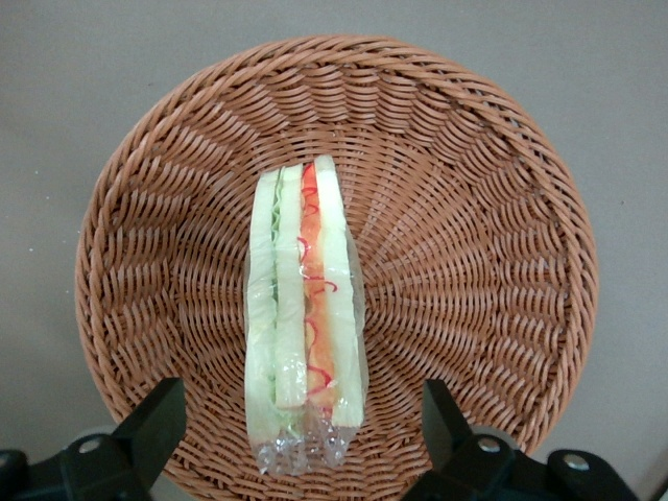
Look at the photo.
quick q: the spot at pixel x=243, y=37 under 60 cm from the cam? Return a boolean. True
